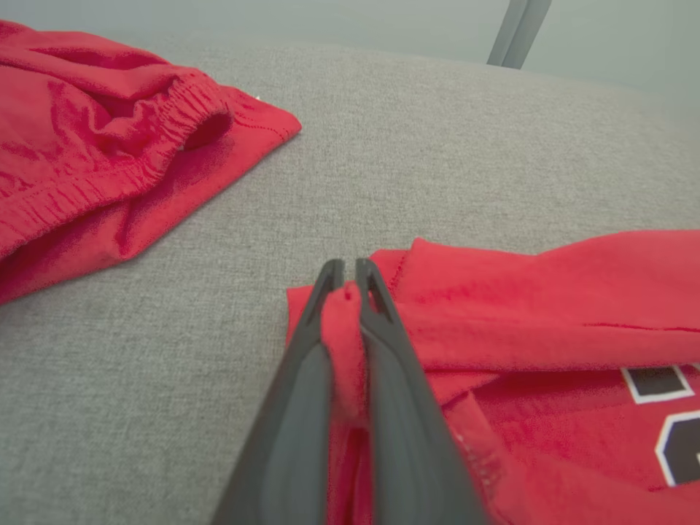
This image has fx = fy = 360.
**How far is the point at (666, 230) from where the picture was taken?**
7.2 in.

**How far back is the point at (216, 40) relative to the point at (124, 399), as seen by the camera?**
7.3 in.

**What's the depth to the point at (92, 133)?**
5.6 in.

